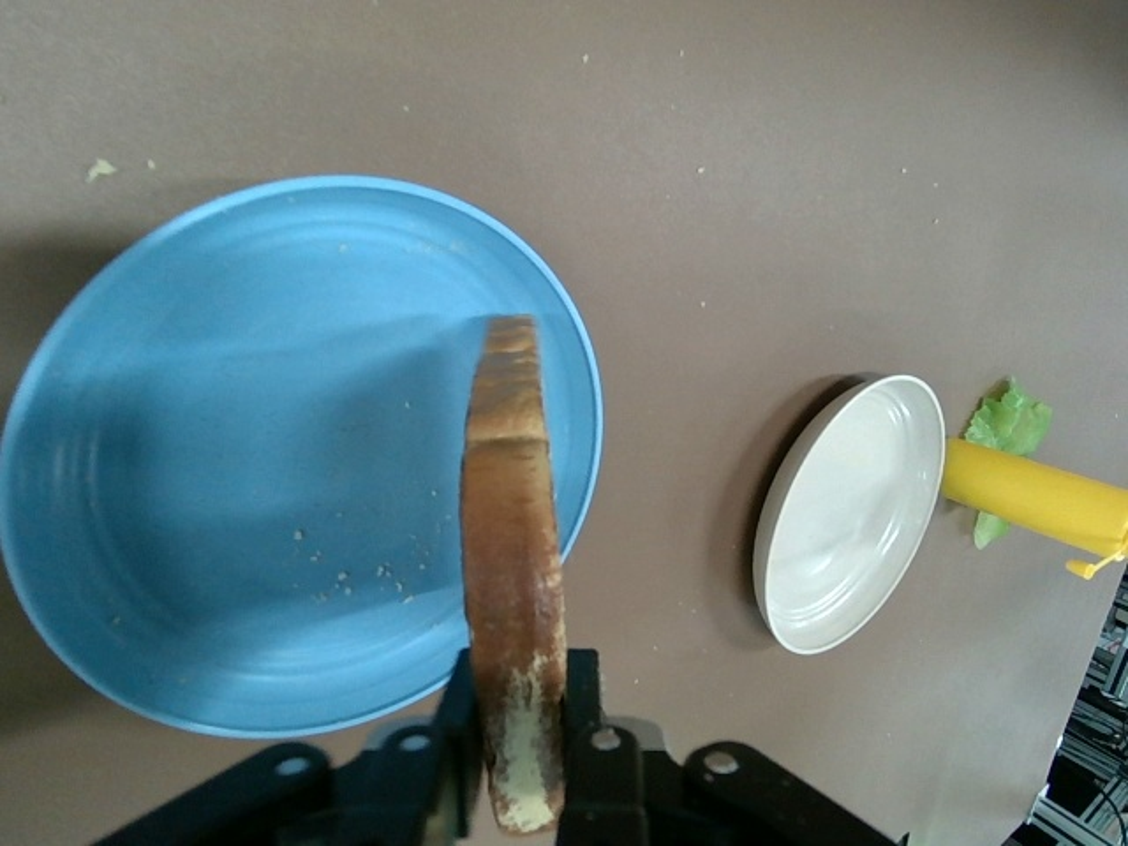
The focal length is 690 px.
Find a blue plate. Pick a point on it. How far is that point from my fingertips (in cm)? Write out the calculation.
Where the fingertips would meet: at (527, 688), depth ≈ 16.4 cm
Blue plate: at (233, 448), depth ≈ 23.0 cm
Ahead = object depth - fingertip depth = 23.0 - 16.4 = 6.6 cm
Right of the fingertips ≈ -10.3 cm
Down from the fingertips ≈ -5.6 cm
Total distance = √(ahead² + right² + down²) = √(6.6² + (-10.3)² + (-5.6)²) = 13.5 cm
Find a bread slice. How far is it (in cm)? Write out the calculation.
Location: (512, 547)
Edges: (464, 578), (559, 573)
Apparent span = √((559 - 464)² + (578 - 573)²) = 95 px
True span ≈ 1.7 cm
Depth = focal length × true span / apparent span = 690 × 1.7 / 95 = 12.3 cm
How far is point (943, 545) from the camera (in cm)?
62.5
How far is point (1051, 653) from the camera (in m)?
0.996
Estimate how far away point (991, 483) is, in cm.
51.8
